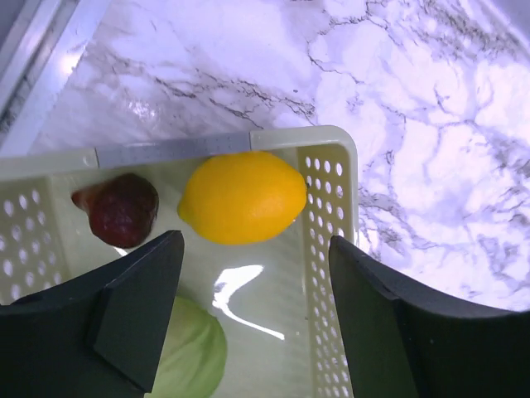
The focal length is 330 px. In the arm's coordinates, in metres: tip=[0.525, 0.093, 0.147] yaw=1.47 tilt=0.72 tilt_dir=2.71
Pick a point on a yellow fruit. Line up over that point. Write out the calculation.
Yellow fruit: at (242, 198)
Spot straight below the gripper: (230, 213)
Error right in the picture ~ 0.008 m
Error up in the picture ~ 0.010 m
Picture right, in the arm's axes = (cos(yaw), sin(yaw)) = (cos(1.47), sin(1.47)) = (0.101, 0.995)
Picture up, in the arm's axes = (-sin(yaw), cos(yaw)) = (-0.995, 0.101)
Move = error right * picture right + error up * picture up = 0.008 * (0.101, 0.995) + 0.010 * (-0.995, 0.101) = (-0.009, 0.009) m
Goal = tip + move = (0.525, 0.093) + (-0.009, 0.009) = (0.516, 0.102) m
Length of the move = sqrt((-0.009)**2 + 0.009**2) = 0.013 m
Lined up to begin with (within 0.02 m)? 0.013 < 0.02, so yes
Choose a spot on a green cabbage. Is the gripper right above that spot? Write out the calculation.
Green cabbage: at (190, 372)
Spot straight below the gripper: (230, 213)
Error right in the picture ~ -0.032 m
Error up in the picture ~ -0.095 m
Picture right, in the arm's axes = (cos(yaw), sin(yaw)) = (cos(1.47), sin(1.47)) = (0.101, 0.995)
Picture up, in the arm's axes = (-sin(yaw), cos(yaw)) = (-0.995, 0.101)
Move = error right * picture right + error up * picture up = -0.032 * (0.101, 0.995) + (-0.095) * (-0.995, 0.101) = (0.091, -0.041) m
Goal = tip + move = (0.525, 0.093) + (0.091, -0.041) = (0.616, 0.052) m
Length of the move = sqrt(0.091**2 + (-0.041)**2) = 0.100 m
Lined up (within 0.02 m)? 0.100 >= 0.02, so no
